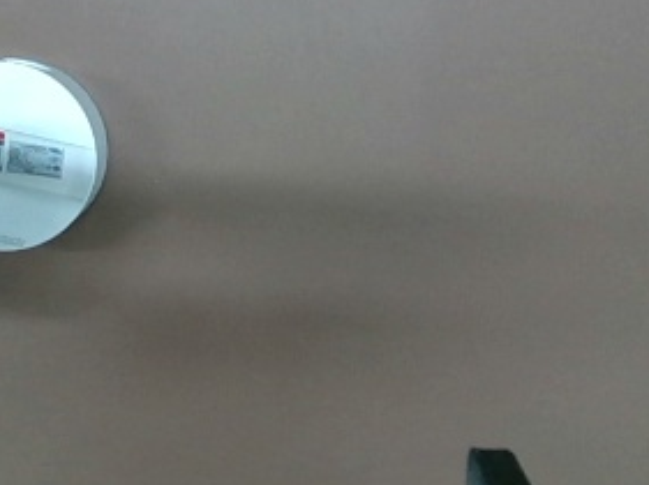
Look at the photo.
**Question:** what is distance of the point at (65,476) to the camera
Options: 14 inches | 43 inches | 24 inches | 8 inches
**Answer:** 24 inches

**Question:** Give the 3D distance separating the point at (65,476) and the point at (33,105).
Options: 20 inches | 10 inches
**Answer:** 10 inches

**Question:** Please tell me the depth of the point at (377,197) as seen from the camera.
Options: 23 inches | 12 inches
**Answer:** 23 inches

